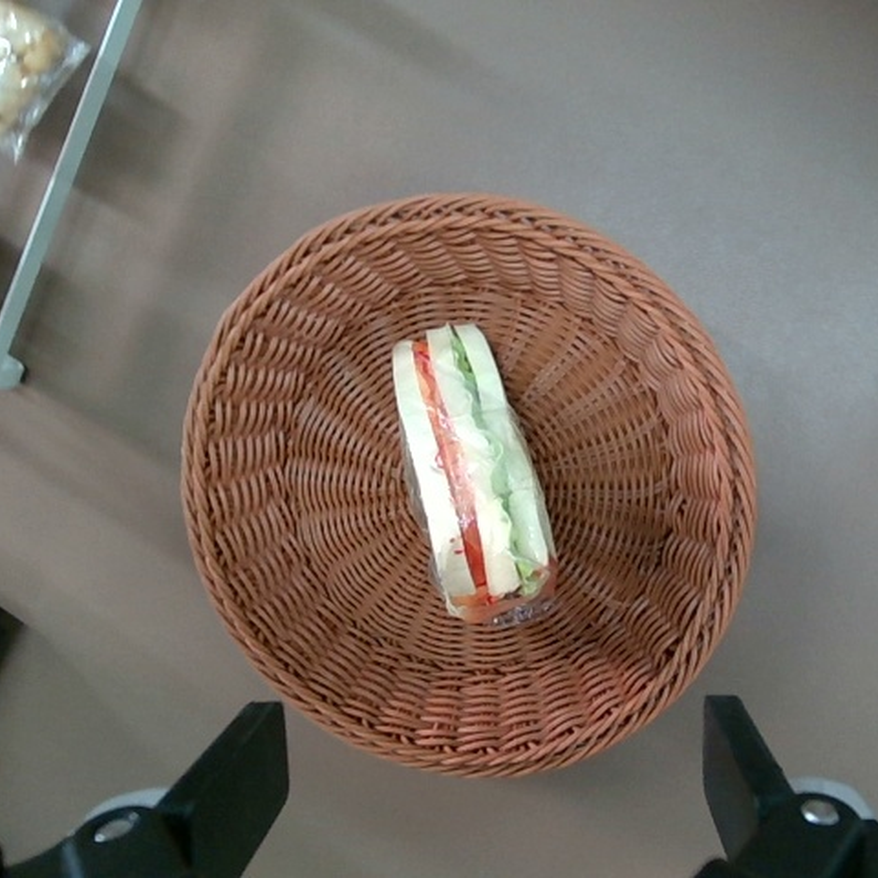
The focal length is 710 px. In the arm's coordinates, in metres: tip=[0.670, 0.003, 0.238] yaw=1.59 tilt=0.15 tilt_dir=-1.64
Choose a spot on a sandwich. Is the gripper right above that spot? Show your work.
Sandwich: at (471, 471)
Going straight down, the gripper lands at: (579, 482)
Offset right in the picture ≈ -0.039 m
Offset up in the picture ≈ 0.022 m
Picture right, in the arm's axes = (cos(yaw), sin(yaw)) = (cos(1.59), sin(1.59)) = (-0.019, 1.000)
Picture up, in the arm's axes = (-sin(yaw), cos(yaw)) = (-1.000, -0.019)
Move = offset right × picture right + offset up × picture up = -0.039 × (-0.019, 1.000) + 0.022 × (-1.000, -0.019) = (-0.021, -0.039) m
New position = tip + move = (0.670, 0.003) + (-0.021, -0.039) = (0.649, -0.036) m
Distance to move = √((-0.021)² + (-0.039)²) = 0.044 m
Lined up (within 0.02 m)? 0.044 ≥ 0.02, so no
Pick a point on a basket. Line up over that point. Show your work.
Basket: at (304, 531)
Going straight down, the gripper lands at: (579, 482)
Offset right in the picture ≈ -0.162 m
Offset up in the picture ≈ -0.032 m
Picture right, in the arm's axes = (cos(yaw), sin(yaw)) = (cos(1.59), sin(1.59)) = (-0.019, 1.000)
Picture up, in the arm's axes = (-sin(yaw), cos(yaw)) = (-1.000, -0.019)
Move = offset right × picture right + offset up × picture up = -0.162 × (-0.019, 1.000) + (-0.032) × (-1.000, -0.019) = (0.035, -0.161) m
New position = tip + move = (0.670, 0.003) + (0.035, -0.161) = (0.705, -0.158) m
Distance to move = √(0.035² + (-0.161)²) = 0.165 m
Lined up to begin with (within 0.02 m)? 0.165 ≥ 0.02, so no
